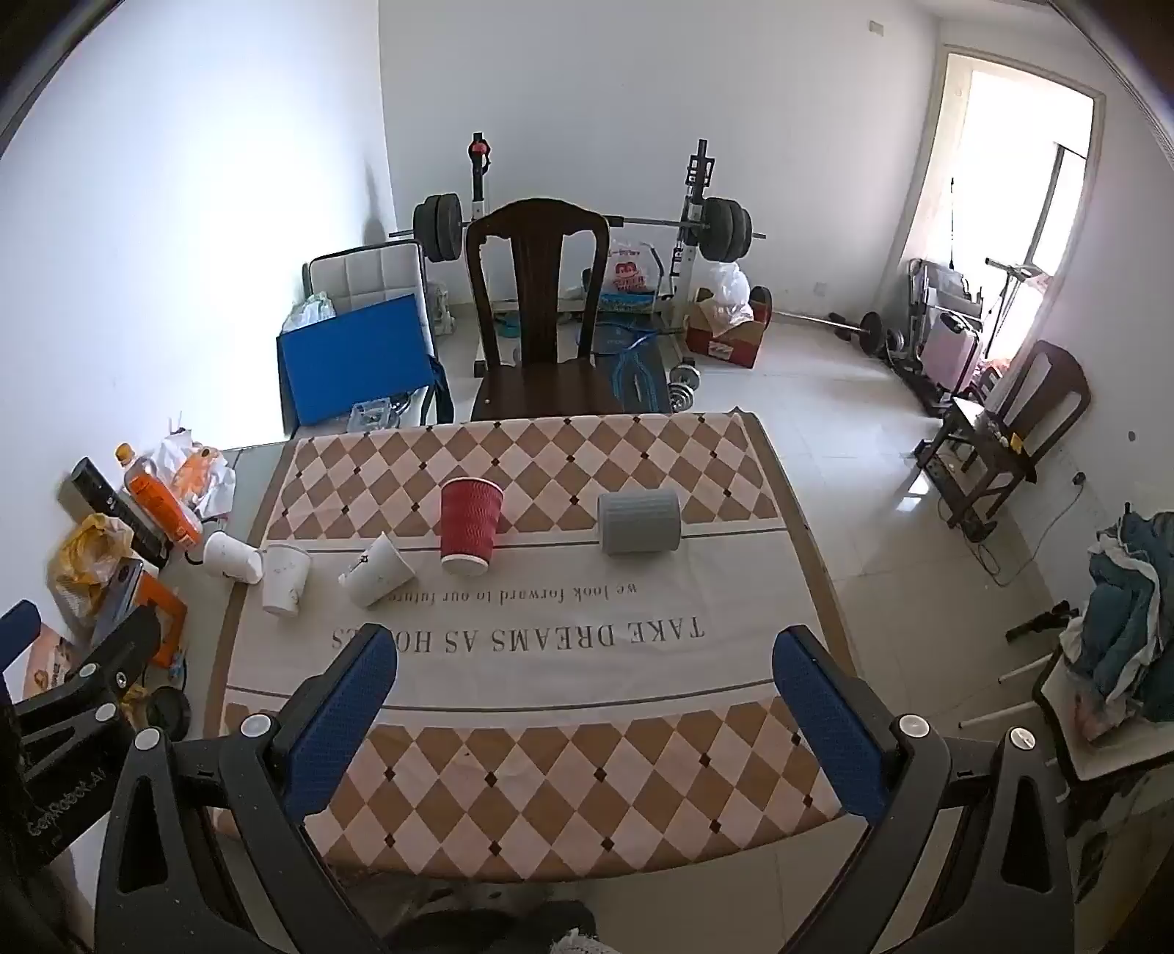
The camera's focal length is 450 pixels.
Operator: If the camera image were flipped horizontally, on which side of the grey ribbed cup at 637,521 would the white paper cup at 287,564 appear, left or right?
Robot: Right
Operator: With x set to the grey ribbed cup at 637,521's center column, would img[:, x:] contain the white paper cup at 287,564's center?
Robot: No
